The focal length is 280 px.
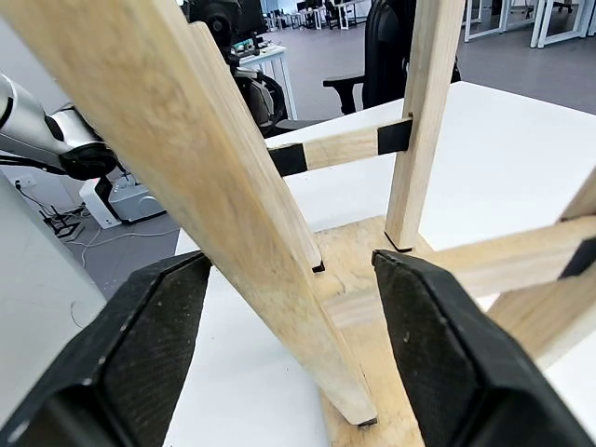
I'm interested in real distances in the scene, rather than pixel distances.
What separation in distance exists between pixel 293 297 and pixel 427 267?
0.042 meters

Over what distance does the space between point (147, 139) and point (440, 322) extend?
2.92 inches

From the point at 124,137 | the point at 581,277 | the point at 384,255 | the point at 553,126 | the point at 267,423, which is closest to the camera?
the point at 124,137

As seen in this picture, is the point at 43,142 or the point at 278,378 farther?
the point at 43,142

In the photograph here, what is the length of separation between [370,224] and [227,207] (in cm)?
30.5

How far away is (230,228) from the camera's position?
7.5 cm

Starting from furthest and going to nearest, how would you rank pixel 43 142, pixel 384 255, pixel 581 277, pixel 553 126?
pixel 553 126 > pixel 43 142 > pixel 581 277 > pixel 384 255

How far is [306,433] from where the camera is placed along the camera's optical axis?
200 millimetres

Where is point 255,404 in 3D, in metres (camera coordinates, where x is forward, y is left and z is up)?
(0.225, 0.031, -0.129)

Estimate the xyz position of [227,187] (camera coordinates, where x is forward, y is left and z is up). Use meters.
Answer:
(0.069, 0.016, 0.013)

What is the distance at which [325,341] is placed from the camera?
0.110m

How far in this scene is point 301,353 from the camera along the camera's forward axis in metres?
0.112

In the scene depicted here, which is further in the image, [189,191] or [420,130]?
[420,130]

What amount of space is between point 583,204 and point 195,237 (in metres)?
0.148

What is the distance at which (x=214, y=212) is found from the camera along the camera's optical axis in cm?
7.2

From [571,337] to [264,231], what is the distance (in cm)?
16.0

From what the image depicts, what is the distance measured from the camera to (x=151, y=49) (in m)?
0.055

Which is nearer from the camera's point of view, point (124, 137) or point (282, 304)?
point (124, 137)

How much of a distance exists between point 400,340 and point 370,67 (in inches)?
38.05

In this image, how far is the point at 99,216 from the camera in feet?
6.301

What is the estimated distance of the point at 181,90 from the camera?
0.194ft

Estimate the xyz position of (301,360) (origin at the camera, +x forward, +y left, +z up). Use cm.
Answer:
(11.5, -0.3, -4.9)

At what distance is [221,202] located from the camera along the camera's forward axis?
0.231 ft
